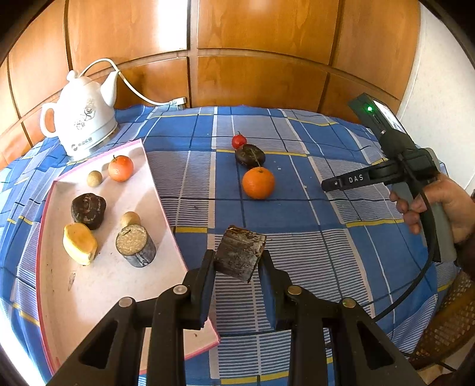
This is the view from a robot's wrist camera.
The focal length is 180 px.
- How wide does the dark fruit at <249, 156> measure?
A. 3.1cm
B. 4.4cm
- B
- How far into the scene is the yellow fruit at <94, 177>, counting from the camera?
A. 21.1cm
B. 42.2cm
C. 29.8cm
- A
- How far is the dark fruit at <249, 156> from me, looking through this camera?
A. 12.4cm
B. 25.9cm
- B
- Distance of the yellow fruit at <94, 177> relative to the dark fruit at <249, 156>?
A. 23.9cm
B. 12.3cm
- A
